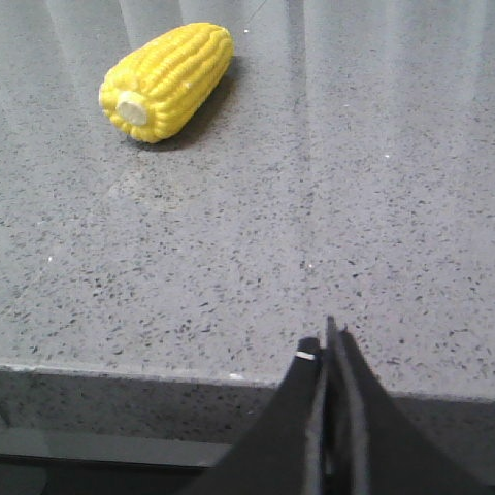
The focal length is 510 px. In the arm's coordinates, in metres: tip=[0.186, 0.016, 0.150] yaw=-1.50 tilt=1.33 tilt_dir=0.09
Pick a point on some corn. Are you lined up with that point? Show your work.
Corn: pixel (159, 85)
Spot straight below the gripper: (341, 483)
Gap right in the picture ≈ -0.095 m
Gap up in the picture ≈ 0.208 m
Picture right, in the arm's axes = (cos(yaw), sin(yaw)) = (cos(-1.50), sin(-1.50)) = (0.071, -0.997)
Picture up, in the arm's axes = (-sin(yaw), cos(yaw)) = (0.997, 0.071)
Move = gap right · picture right + gap up · picture up = -0.095 · (0.071, -0.997) + 0.208 · (0.997, 0.071) = (0.201, 0.109) m
Goal = tip + move = (0.186, 0.016) + (0.201, 0.109) = (0.387, 0.125) m
Length of the move = √(0.201² + 0.109²) = 0.229 m
Lined up (within 0.02 m)? 0.229 ≥ 0.02, so no
